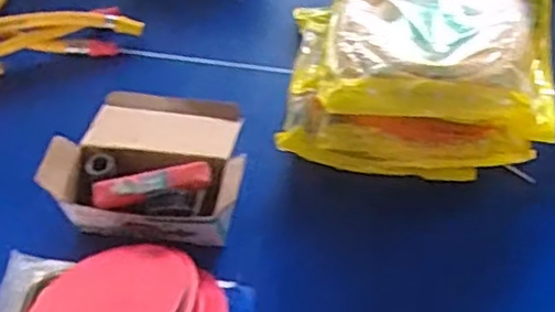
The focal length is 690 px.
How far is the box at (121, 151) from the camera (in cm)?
81.3
